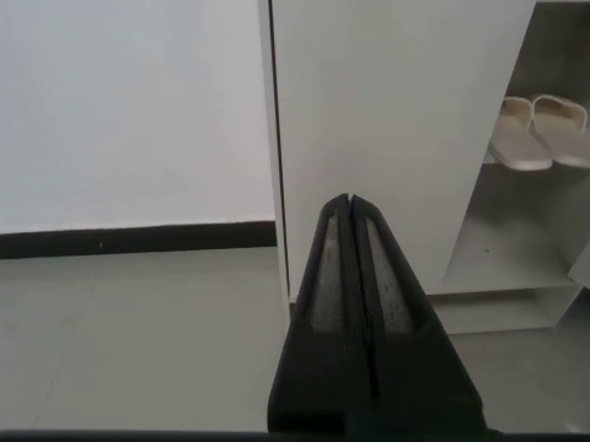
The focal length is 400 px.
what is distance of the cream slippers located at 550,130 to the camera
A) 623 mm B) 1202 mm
A)

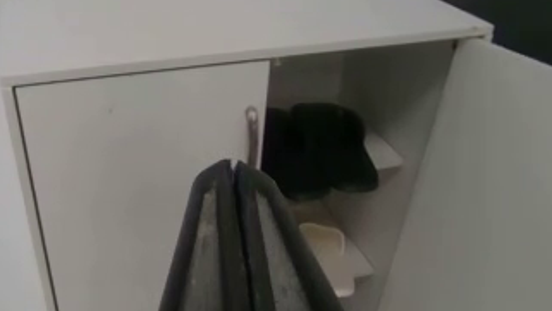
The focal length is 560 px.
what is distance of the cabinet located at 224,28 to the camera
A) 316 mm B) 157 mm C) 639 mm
C)

